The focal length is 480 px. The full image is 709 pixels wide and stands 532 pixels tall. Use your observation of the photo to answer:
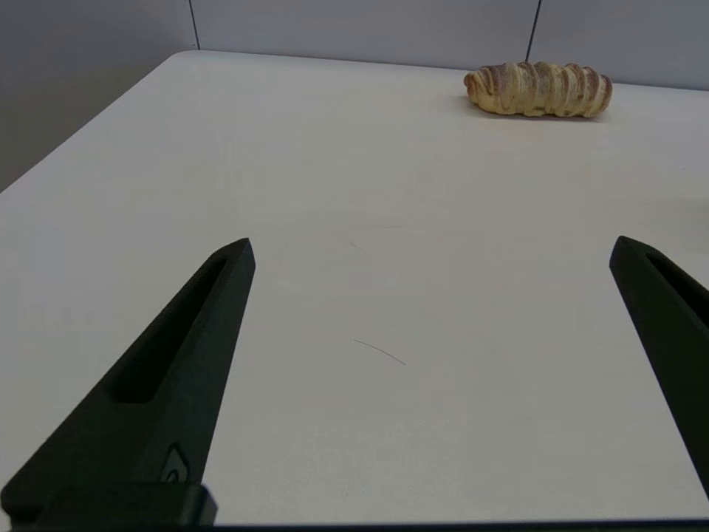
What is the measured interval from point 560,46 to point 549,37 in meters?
0.02

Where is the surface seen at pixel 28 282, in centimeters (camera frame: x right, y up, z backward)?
(-18.4, -1.0, -29.0)

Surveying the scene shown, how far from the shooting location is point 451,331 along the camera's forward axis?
25.5 centimetres

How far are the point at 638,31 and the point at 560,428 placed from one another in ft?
1.77

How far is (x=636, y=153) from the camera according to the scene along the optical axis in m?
0.42

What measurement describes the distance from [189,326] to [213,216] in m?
0.26

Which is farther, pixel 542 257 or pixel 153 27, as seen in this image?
pixel 153 27

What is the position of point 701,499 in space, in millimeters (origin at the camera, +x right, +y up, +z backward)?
(144, -98, -181)

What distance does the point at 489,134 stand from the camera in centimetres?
44.4

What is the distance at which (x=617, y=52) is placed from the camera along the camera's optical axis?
1.810 ft

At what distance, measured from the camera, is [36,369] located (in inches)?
9.51

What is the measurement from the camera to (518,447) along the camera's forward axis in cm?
20.3

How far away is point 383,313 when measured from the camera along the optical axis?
26.7 centimetres

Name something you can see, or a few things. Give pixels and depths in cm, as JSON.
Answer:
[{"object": "bread", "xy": [538, 89], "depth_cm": 45.4}]

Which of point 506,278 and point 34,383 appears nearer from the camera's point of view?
point 34,383

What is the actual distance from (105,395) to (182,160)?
355mm

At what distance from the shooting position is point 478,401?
22.2 cm

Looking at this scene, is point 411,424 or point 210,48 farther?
point 210,48
